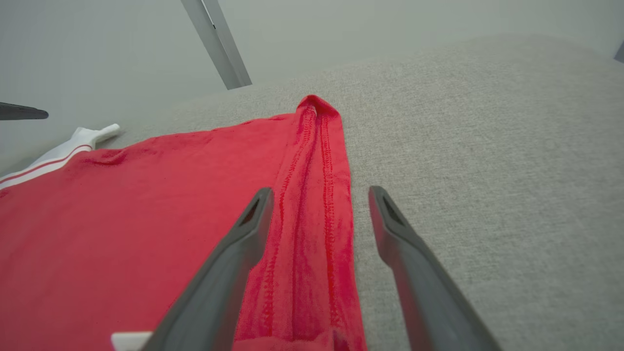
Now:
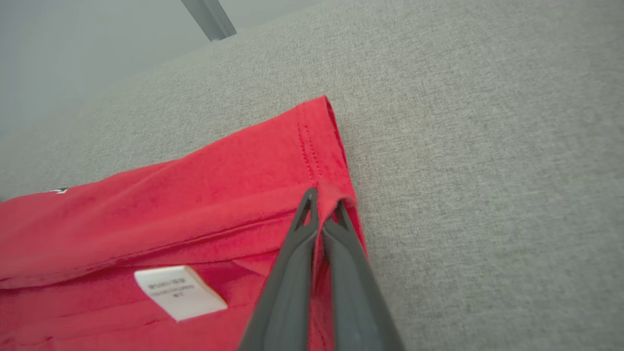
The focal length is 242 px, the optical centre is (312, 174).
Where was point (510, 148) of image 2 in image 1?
[492, 164]
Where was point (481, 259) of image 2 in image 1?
[477, 241]
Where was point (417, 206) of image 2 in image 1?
[421, 203]
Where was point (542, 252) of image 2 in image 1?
[525, 236]
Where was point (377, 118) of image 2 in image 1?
[385, 141]
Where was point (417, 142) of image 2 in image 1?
[418, 158]
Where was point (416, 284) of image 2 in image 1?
hidden
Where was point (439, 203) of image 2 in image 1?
[440, 201]
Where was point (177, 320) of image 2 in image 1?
hidden
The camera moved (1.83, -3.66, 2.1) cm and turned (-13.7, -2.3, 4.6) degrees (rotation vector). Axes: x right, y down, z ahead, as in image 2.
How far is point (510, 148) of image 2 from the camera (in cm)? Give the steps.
In image 1: (492, 164)
Lens distortion: small
Corrected for the turn = (492, 164) rotated by (13.7, 2.3, -4.6) degrees = (513, 87)
Shift in y = 87 - 148 = -61 px
Pixels from centre = 87 - 174 = -87 px
Depth = (focal length * move down - pixels from centre * move ahead) / shift = (242 * (-3.66) - (-87) * 2.1) / (-61) = (-885.72 - (-182.7)) / (-61) = -703.02 / (-61) = 11.5 cm
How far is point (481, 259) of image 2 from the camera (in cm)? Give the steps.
In image 1: (477, 241)
Lens distortion: small
Corrected for the turn = (477, 241) rotated by (13.7, 2.3, -4.6) degrees = (489, 169)
Shift in y = 169 - 259 = -90 px
Pixels from centre = 169 - 174 = -5 px
Depth = (focal length * move down - pixels from centre * move ahead) / shift = (242 * (-3.66) - (-5) * 2.1) / (-90) = (-885.72 - (-10.5)) / (-90) = -875.22 / (-90) = 9.7 cm
